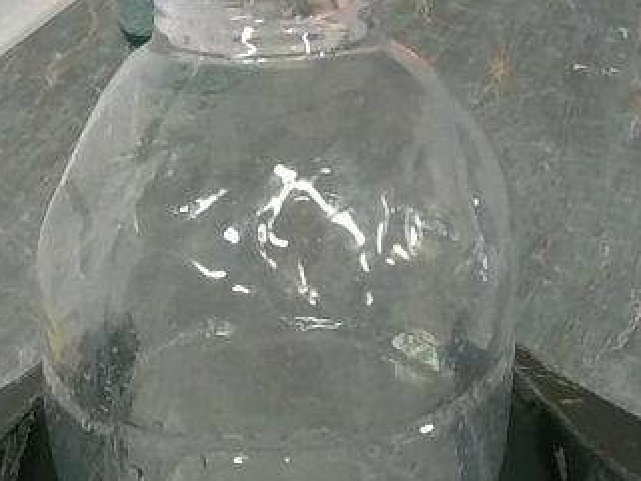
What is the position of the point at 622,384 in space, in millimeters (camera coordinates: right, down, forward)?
(175, 83, 455)

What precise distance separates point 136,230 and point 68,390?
20 mm

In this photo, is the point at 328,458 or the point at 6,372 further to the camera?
the point at 6,372

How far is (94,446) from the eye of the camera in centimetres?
8.3

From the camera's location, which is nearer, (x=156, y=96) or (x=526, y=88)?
(x=156, y=96)

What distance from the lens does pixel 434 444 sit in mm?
84

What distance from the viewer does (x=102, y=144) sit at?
90mm

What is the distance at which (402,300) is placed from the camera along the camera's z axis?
79 millimetres

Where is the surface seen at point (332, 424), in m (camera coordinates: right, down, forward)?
(0.001, 0.018, 0.079)

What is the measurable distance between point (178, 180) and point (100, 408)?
0.025m

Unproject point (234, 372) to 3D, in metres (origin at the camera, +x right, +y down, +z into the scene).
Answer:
(-0.008, 0.013, 0.077)

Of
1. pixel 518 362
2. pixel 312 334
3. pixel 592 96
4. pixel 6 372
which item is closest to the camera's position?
pixel 312 334

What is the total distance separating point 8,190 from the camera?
58.8cm

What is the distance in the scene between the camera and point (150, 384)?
3.09 inches

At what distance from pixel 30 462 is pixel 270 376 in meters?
0.035

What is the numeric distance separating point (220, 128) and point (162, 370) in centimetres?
2.5

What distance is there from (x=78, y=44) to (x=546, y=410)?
0.630 meters

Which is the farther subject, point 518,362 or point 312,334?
point 518,362

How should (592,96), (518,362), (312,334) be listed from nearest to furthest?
(312,334)
(518,362)
(592,96)

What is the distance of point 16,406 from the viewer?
3.90 inches

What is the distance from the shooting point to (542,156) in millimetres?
538

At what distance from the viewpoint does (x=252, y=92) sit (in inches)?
3.19

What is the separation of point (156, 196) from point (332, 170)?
1.8 centimetres
